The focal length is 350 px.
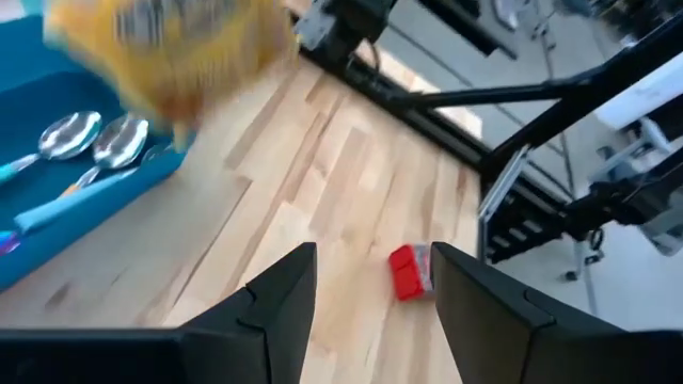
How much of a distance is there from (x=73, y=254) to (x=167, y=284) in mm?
83

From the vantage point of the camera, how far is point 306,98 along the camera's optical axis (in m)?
0.552

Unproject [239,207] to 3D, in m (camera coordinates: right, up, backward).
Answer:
(-0.123, -0.014, -0.404)

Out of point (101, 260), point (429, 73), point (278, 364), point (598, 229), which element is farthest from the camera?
point (429, 73)

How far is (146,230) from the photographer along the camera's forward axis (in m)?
0.344

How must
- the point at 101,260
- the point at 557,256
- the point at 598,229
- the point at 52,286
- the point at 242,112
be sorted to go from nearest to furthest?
1. the point at 52,286
2. the point at 101,260
3. the point at 242,112
4. the point at 598,229
5. the point at 557,256

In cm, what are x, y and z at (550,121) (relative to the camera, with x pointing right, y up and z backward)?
(33.7, 12.2, -56.2)

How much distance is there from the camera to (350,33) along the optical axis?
1.843 feet

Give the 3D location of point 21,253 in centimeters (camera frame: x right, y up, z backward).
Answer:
(-23.8, -4.3, -25.3)

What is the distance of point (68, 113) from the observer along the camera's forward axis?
361 mm

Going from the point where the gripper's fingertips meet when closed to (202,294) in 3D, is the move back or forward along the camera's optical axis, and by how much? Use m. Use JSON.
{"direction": "forward", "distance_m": 0.230}

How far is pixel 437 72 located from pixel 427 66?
3.52 inches

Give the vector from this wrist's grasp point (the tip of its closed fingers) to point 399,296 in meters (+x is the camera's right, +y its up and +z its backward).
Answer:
(0.061, -0.110, -0.332)

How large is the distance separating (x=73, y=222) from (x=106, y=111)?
0.158 meters

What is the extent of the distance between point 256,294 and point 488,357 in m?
0.051

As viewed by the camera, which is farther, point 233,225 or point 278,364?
point 233,225

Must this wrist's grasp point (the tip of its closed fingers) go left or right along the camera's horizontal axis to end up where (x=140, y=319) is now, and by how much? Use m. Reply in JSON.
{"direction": "left", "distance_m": 0.192}

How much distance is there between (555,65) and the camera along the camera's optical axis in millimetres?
4132

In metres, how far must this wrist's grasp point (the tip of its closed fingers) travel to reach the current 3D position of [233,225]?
0.312

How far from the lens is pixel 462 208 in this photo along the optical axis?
0.604 metres

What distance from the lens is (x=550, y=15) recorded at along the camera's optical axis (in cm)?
484.2

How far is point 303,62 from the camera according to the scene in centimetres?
59.3

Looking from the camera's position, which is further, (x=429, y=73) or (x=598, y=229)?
(x=429, y=73)

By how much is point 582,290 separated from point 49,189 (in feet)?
8.681

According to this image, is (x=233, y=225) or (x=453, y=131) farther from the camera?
(x=453, y=131)

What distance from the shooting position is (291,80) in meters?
0.555

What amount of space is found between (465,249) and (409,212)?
11.5cm
